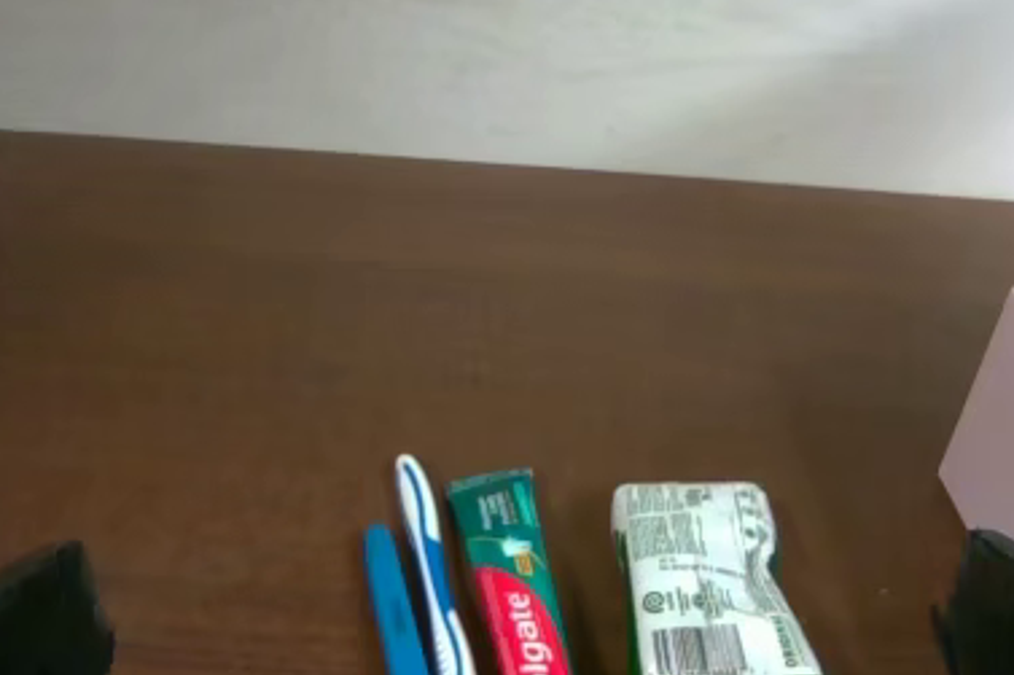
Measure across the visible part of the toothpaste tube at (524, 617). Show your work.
True size ≈ 2.2 cm
Opposite edges: (491, 626), (559, 609)
Apparent size = √((559 - 491)² + (626 - 609)²) = 70 px
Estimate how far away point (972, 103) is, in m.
0.593
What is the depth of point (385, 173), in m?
0.612
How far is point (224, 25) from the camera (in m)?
0.600
